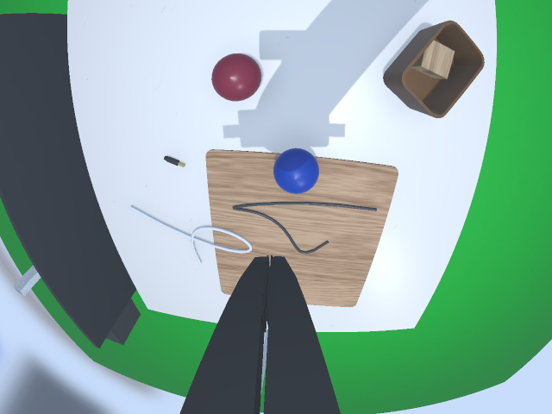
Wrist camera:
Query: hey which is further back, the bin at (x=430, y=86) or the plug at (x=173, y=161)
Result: the plug
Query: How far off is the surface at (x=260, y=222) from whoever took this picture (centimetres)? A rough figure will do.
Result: Roughly 39 cm from the viewpoint.
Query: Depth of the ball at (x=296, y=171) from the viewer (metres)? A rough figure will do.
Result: Roughly 0.28 m.
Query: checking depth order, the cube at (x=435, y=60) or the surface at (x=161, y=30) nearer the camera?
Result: The cube at (x=435, y=60) is closest.
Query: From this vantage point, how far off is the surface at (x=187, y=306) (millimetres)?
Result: It's 541 mm away.
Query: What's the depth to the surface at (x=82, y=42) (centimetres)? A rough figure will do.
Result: About 27 cm from the camera.
